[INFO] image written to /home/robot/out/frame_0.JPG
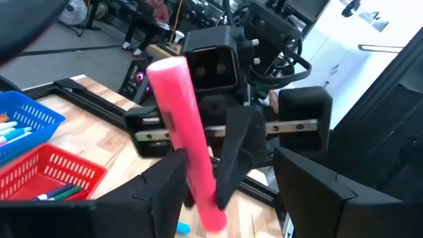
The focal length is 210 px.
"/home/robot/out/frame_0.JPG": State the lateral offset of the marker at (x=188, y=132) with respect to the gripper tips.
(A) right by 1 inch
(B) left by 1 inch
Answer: B
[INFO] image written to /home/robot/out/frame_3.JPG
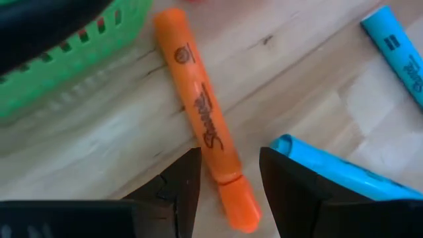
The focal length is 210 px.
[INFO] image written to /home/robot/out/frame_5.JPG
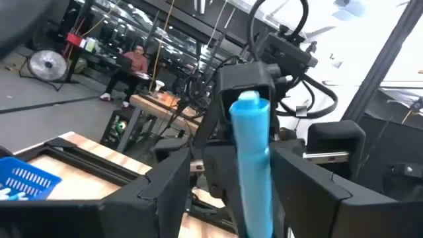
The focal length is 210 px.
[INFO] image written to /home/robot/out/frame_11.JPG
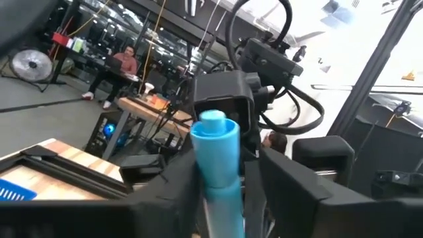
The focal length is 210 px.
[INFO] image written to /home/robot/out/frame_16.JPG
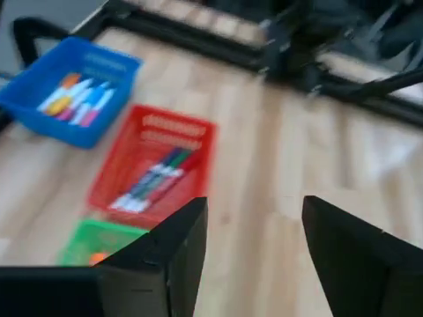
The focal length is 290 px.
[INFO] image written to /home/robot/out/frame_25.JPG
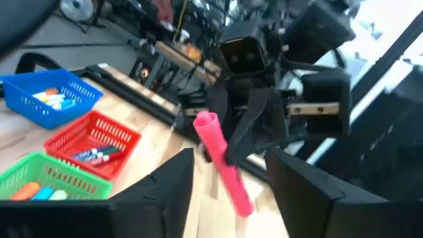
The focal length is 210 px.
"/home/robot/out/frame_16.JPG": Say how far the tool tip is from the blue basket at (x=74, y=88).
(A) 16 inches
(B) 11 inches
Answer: A
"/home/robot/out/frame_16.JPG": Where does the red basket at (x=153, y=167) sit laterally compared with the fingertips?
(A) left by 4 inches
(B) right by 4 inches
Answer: A
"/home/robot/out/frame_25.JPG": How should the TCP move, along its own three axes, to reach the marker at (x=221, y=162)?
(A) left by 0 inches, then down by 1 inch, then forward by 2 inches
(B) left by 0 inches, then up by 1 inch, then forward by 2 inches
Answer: A
